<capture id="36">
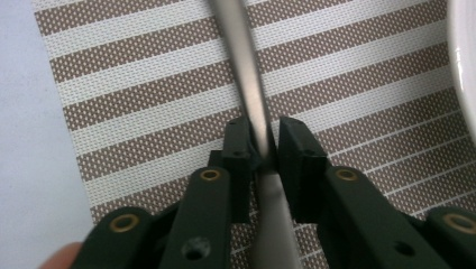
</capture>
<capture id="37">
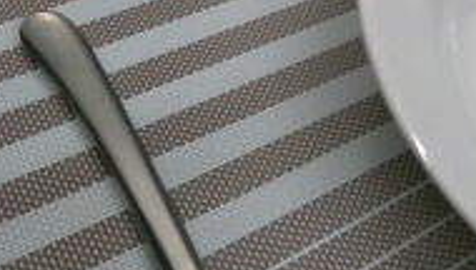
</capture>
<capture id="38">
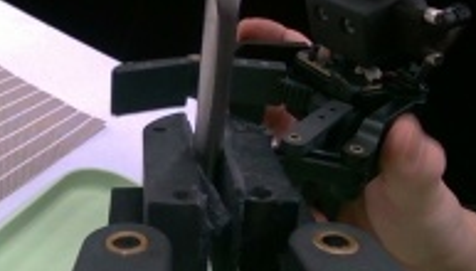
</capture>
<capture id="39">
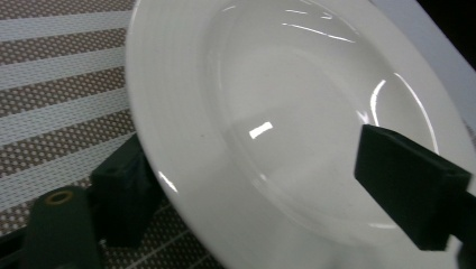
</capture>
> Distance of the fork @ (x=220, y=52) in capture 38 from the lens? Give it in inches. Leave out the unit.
3.5
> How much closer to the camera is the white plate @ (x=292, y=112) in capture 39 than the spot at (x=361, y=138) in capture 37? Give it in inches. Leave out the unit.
1.7
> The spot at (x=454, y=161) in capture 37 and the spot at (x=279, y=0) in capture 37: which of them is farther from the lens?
spot at (x=279, y=0) in capture 37
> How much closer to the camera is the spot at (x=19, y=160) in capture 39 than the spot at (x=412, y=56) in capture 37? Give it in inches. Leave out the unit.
3.1
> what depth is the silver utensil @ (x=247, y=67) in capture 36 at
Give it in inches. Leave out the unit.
4.3
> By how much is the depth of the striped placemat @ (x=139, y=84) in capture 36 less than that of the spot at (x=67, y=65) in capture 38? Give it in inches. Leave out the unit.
14.8
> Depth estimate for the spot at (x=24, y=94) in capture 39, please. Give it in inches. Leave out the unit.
3.9
